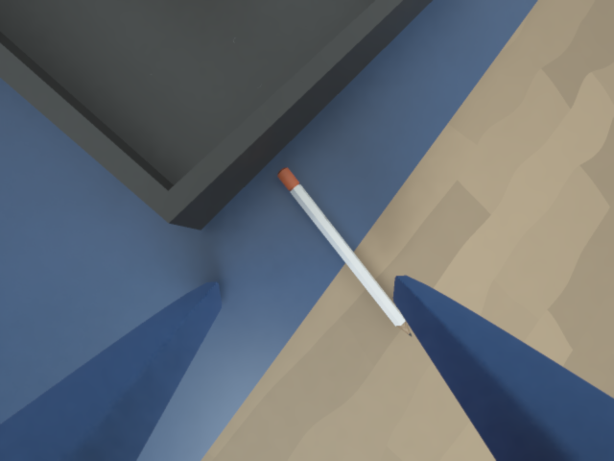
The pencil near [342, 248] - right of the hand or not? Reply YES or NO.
YES
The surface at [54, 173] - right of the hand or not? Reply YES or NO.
NO
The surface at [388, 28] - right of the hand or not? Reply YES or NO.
YES
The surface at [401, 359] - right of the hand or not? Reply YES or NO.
YES
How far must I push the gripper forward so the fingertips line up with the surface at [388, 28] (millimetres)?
Still 40 mm.
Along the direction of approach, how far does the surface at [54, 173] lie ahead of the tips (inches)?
Estimated 0.5 in.
